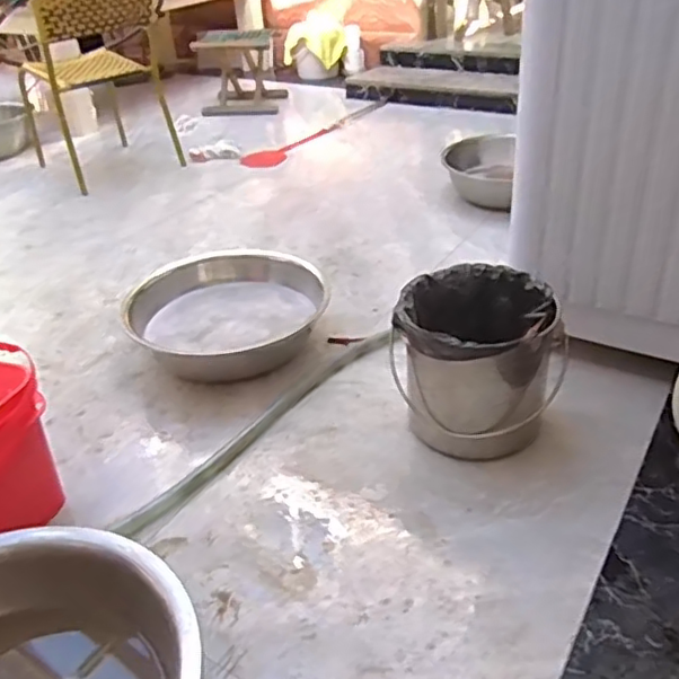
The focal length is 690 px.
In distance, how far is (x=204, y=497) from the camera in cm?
102.1

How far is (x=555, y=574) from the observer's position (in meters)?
0.887

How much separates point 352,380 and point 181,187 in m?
1.194

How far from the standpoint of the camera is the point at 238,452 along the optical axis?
110.4 centimetres

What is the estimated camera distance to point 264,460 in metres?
1.083

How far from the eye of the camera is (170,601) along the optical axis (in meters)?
0.728

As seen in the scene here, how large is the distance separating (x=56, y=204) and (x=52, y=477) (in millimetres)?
1276

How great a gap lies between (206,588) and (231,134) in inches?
77.64

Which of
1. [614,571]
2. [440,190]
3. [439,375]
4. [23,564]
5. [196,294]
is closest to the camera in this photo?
[23,564]

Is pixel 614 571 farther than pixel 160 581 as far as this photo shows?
Yes

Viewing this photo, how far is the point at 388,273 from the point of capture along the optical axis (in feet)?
5.097

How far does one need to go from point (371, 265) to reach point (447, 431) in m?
0.649

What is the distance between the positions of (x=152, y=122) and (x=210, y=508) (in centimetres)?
215.7

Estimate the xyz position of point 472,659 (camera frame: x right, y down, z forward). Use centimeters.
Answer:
(15.1, 36.5, 78.8)

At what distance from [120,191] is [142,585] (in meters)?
1.696

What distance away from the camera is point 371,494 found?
1017mm

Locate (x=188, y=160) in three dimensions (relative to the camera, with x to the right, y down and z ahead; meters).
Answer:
(-0.513, -0.609, 2.352)

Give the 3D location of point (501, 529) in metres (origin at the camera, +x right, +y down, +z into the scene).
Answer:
(0.222, 0.260, 0.946)

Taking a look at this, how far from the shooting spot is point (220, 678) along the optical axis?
2.562ft

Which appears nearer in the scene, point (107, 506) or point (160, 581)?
point (160, 581)

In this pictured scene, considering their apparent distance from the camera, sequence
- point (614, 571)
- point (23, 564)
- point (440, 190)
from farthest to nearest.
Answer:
point (440, 190)
point (614, 571)
point (23, 564)

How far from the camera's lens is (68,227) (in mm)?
1898

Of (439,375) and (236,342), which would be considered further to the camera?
(236,342)
